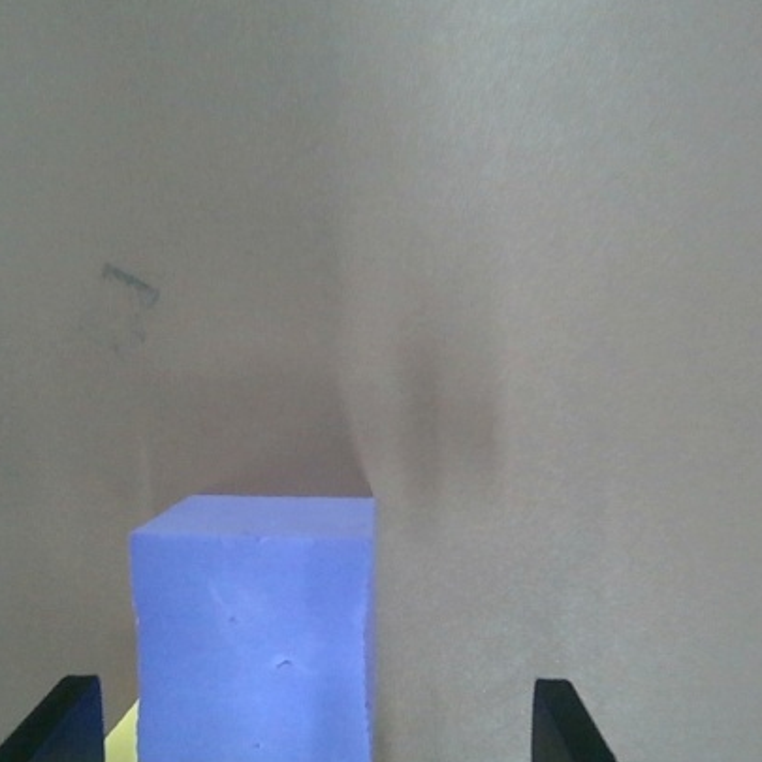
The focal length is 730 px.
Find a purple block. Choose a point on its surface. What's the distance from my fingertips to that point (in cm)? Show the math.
Where the fingertips would meet: at (317, 720), depth ≈ 16.4 cm
Purple block: at (251, 586), depth ≈ 17.3 cm
Ahead = object depth − fingertip depth = 17.3 − 16.4 = 0.9 cm
Right of the fingertips ≈ -1.6 cm
Down from the fingertips ≈ -2.9 cm
Straight-line distance = √(ahead² + right² + down²) = √(0.9² + (-1.6)² + (-2.9)²) = 3.4 cm
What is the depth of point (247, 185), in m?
0.23
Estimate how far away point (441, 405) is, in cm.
23.1
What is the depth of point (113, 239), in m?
0.23
